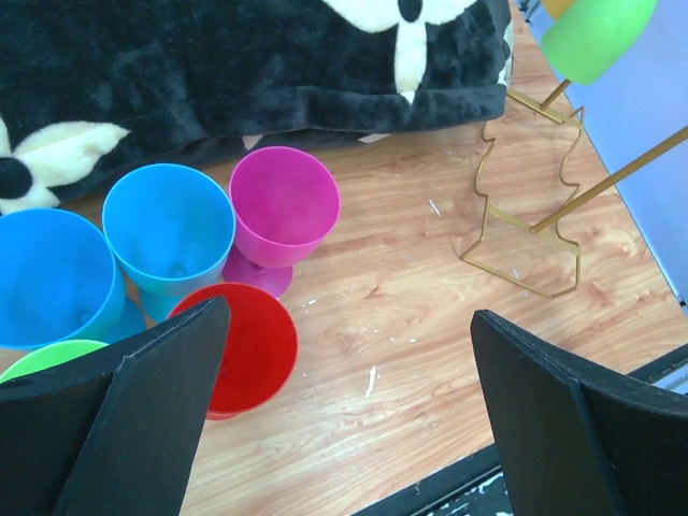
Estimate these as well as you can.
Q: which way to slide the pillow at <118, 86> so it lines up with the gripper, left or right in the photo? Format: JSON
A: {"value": "right"}
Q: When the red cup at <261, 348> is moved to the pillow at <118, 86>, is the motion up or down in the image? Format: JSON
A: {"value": "up"}
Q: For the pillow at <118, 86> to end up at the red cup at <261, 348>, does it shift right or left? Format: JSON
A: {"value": "right"}
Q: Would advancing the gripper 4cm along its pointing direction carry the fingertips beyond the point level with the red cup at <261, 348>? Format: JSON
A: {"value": false}
